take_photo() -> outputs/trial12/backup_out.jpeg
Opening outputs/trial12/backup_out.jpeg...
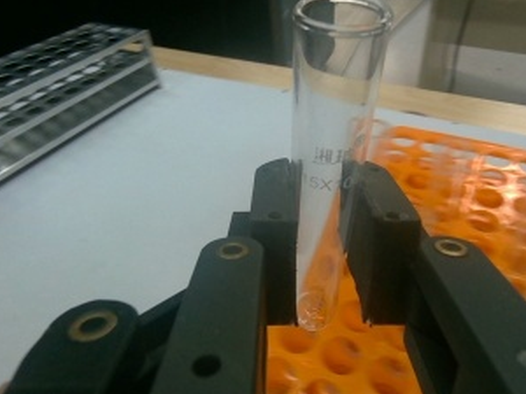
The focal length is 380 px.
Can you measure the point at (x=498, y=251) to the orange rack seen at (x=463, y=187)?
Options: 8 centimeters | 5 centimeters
5 centimeters

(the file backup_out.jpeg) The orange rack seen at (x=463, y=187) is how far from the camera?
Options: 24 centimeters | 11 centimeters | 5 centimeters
24 centimeters

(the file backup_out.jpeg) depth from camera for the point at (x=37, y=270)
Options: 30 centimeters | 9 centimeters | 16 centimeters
30 centimeters

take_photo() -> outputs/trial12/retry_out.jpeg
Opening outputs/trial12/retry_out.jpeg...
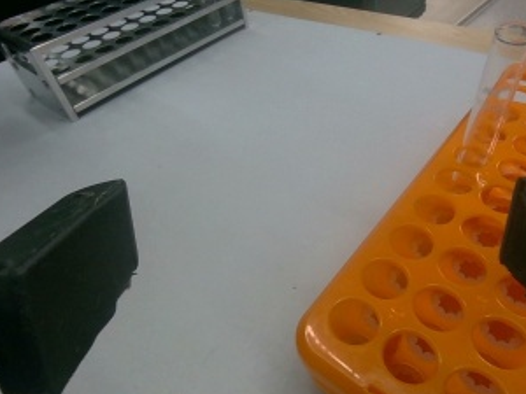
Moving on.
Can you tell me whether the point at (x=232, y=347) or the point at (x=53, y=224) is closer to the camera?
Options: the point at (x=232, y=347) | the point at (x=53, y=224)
the point at (x=53, y=224)

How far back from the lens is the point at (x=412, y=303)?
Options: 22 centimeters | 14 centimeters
14 centimeters

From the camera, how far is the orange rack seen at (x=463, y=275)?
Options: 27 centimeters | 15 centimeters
15 centimeters

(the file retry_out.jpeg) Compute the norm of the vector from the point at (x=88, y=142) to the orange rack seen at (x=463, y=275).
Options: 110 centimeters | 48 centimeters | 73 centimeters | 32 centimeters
32 centimeters

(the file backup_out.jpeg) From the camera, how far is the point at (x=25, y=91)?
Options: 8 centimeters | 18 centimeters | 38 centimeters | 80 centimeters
38 centimeters

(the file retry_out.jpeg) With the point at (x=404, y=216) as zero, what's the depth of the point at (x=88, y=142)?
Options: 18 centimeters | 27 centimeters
18 centimeters

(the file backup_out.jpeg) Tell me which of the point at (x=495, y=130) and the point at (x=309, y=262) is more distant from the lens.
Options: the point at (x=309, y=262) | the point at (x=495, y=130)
the point at (x=495, y=130)

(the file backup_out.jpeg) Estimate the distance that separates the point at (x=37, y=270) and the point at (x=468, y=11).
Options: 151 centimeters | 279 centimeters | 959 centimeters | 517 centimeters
151 centimeters

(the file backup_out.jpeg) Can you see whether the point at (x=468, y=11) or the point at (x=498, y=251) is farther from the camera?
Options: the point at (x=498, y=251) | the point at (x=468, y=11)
the point at (x=468, y=11)

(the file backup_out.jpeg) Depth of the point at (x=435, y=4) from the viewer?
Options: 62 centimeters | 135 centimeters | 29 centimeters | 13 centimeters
135 centimeters

